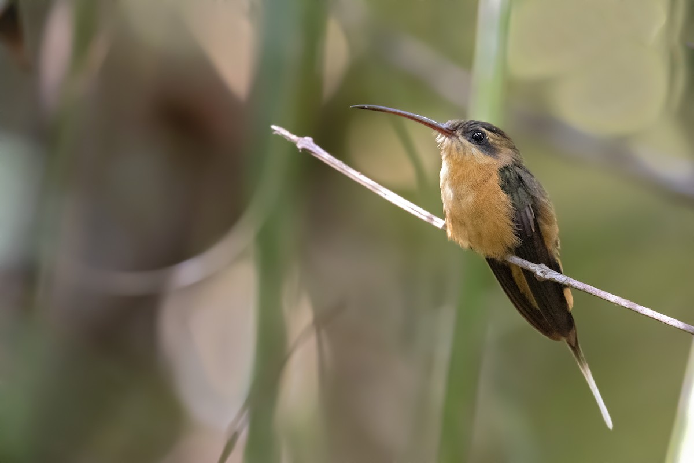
<question>I'd like the distance from the camera to the perched hummingbird @ (504, 221).</question>
<answer>18.8 centimetres</answer>
